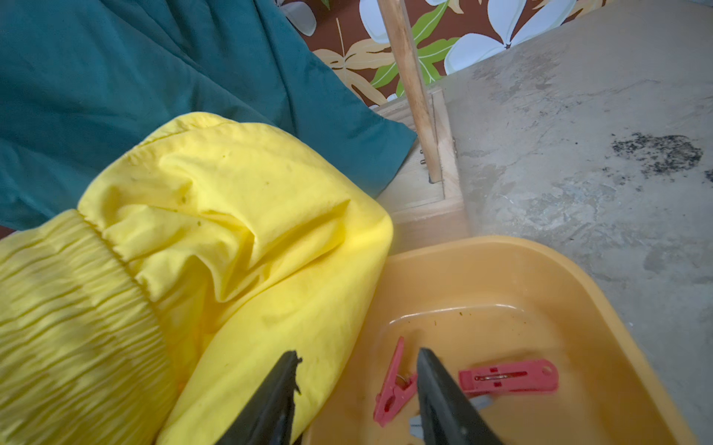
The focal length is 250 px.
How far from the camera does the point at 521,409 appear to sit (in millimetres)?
153

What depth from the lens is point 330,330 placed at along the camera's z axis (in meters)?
0.14

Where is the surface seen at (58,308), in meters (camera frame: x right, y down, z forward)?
(-0.112, 0.030, 0.094)

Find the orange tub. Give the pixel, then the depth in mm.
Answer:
(559,277), 142 mm

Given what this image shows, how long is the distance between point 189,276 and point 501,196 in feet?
0.91

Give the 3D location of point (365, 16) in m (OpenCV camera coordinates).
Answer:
(0.020, -0.368, 0.480)

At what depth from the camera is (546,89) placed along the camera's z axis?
33.5cm

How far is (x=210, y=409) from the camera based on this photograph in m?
0.12

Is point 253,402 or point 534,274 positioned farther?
point 534,274

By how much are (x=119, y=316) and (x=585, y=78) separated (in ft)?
1.61

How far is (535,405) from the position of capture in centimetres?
15.2

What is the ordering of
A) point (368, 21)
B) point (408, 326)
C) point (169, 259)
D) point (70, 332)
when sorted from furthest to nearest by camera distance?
point (368, 21) → point (408, 326) → point (169, 259) → point (70, 332)

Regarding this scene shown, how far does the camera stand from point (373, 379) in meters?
0.20

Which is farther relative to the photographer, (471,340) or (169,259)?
(471,340)

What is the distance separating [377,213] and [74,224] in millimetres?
153

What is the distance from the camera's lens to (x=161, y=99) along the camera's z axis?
16.2cm

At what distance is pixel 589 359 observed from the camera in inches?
5.35

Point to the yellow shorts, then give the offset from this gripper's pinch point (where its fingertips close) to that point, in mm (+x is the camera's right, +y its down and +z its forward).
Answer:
[238, 215], offset (-64, -54, 41)

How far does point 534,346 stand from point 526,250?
6.8 centimetres
